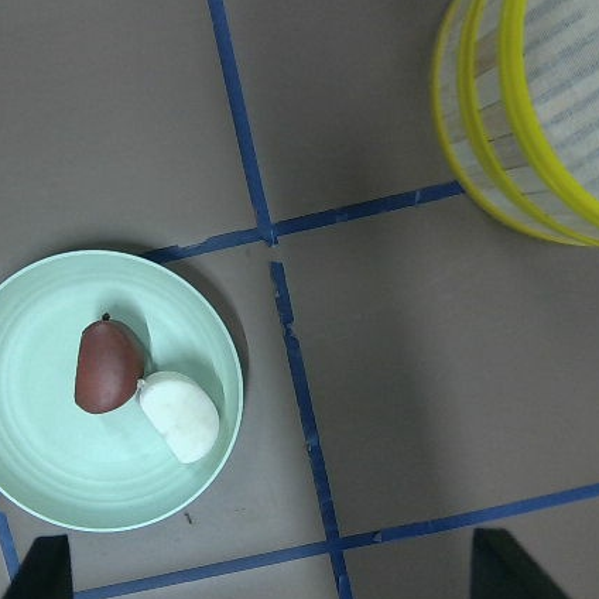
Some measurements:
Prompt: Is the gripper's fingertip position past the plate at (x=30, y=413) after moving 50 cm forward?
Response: yes

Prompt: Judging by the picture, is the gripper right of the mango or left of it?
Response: right

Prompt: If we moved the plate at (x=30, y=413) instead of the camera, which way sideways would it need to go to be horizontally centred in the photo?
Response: right

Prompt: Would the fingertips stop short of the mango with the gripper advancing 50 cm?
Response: no

